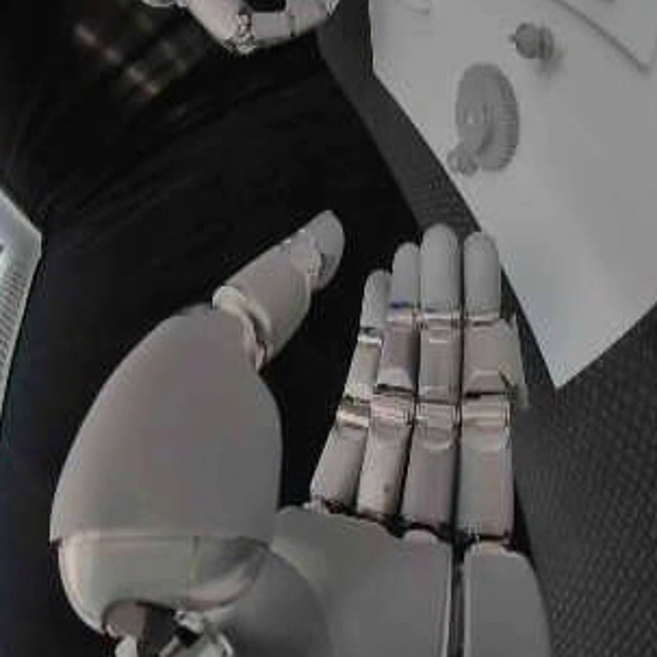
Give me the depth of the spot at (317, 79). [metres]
1.566 meters
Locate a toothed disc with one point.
(482, 109)
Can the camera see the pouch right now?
no
